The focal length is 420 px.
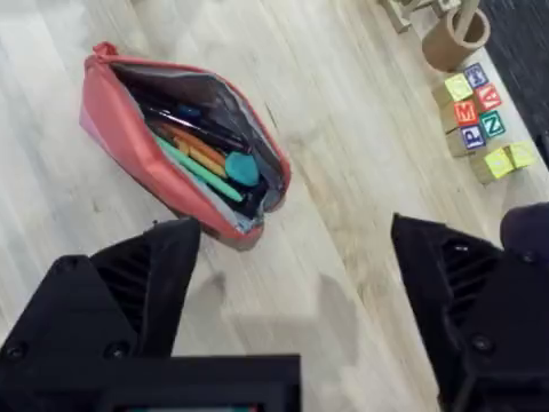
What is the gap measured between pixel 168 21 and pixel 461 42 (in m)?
0.339

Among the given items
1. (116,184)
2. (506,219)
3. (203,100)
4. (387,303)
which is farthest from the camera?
(506,219)

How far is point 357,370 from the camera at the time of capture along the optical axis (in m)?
0.455

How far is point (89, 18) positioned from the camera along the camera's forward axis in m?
0.463

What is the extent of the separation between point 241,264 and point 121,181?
153 mm

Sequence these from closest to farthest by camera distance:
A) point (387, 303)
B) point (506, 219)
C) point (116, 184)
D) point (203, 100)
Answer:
point (203, 100) → point (116, 184) → point (387, 303) → point (506, 219)

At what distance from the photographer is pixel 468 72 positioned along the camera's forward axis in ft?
1.656

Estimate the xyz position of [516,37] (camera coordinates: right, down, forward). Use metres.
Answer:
(0.974, -0.681, 1.631)

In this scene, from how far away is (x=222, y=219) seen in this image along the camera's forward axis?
376 mm

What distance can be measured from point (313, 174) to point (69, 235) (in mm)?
263

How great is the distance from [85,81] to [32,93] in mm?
89

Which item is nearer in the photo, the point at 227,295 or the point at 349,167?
the point at 227,295

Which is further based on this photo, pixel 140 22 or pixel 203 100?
pixel 140 22

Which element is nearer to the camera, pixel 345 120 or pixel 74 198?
pixel 74 198

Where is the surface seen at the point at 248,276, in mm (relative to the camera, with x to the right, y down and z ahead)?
(-27, 75, 451)

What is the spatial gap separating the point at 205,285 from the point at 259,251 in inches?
2.62

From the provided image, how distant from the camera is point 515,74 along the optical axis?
159.6cm

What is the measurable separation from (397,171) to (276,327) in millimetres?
232

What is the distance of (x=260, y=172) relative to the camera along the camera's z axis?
432 millimetres

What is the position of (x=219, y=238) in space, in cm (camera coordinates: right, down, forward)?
(-5.9, 3.5, 45.2)

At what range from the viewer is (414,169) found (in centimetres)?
50.4

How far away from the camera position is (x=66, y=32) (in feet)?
1.499

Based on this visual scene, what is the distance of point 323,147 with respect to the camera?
1.599ft
